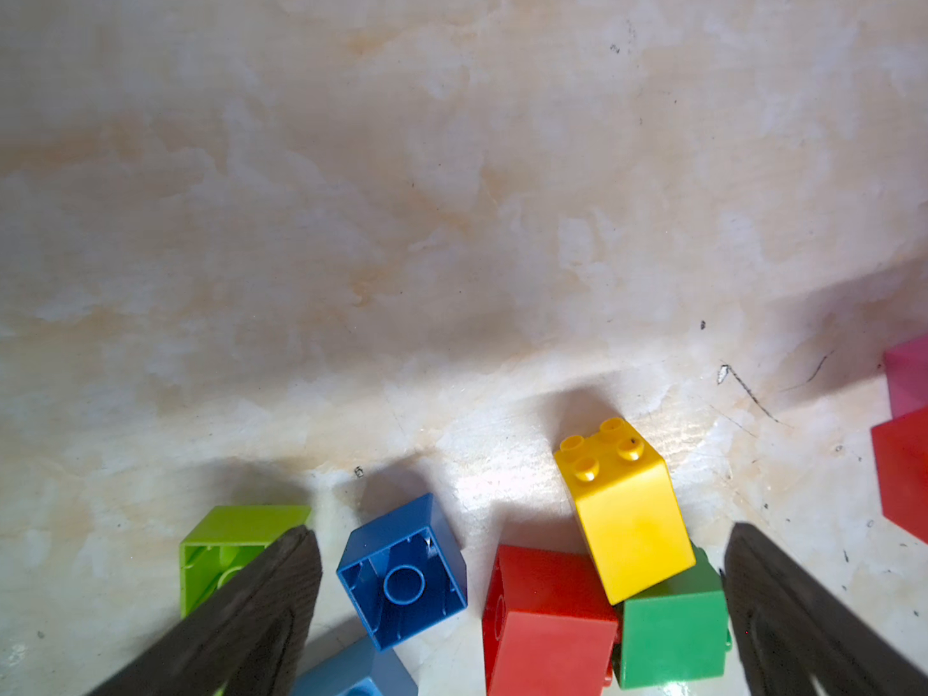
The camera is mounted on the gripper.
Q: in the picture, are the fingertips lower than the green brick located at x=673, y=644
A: No
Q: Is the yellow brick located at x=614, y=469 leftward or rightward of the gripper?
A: Right
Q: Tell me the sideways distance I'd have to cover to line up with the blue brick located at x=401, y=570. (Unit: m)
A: 0.038 m left
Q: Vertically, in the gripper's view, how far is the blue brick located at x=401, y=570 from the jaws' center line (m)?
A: 0.049 m down
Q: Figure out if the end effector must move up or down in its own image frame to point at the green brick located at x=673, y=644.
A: Down
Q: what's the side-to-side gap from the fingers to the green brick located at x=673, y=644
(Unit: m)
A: 0.054 m right
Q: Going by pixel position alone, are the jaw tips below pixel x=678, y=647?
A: No
